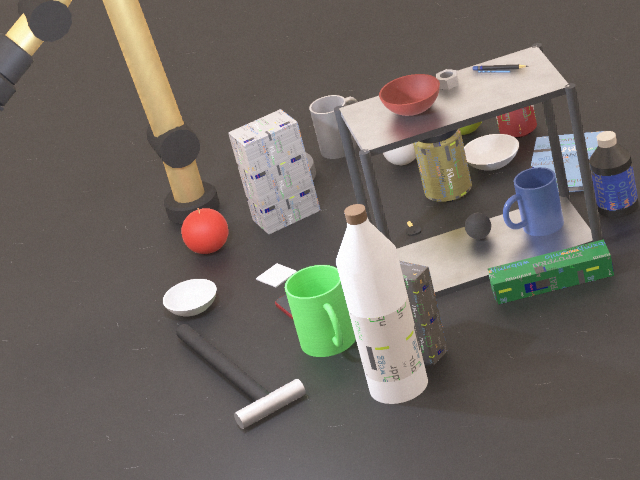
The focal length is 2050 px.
Q1. Compute the depth of the hammer at (242,380) in camera coordinates.
A1. around 10.2 ft

Q2. Please identify which of the surface at (446,343) and the surface at (316,129) is nearest the camera.
A2. the surface at (446,343)

Q3. Determine the distance from the hammer at (242,380) to the surface at (293,163).
A3. around 1.6 ft

Q4. Kindly provide the distance between the ball at (478,226) and the mug at (536,202).
A4. around 0.3 ft

Q5. For my depth test, please say which of the mug at (536,202) and the surface at (86,189) is the farther object.
A5. the surface at (86,189)

Q6. I'd like the distance from the camera to the ball at (478,226).
A6. around 10.8 ft

